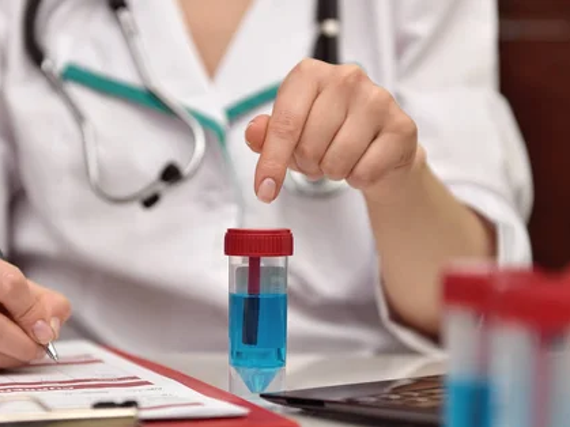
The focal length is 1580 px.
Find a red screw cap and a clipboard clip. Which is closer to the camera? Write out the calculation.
Red screw cap: at (259, 242), depth ≈ 75.8 cm
Clipboard clip: at (18, 420), depth ≈ 68.0 cm
Comparison: 68.0 < 75.8
Closer: clipboard clip
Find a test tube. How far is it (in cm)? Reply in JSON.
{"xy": [470, 370], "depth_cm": 47.9}
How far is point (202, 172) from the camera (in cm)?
111.3
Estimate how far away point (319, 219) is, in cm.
111.8
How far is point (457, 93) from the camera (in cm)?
115.1
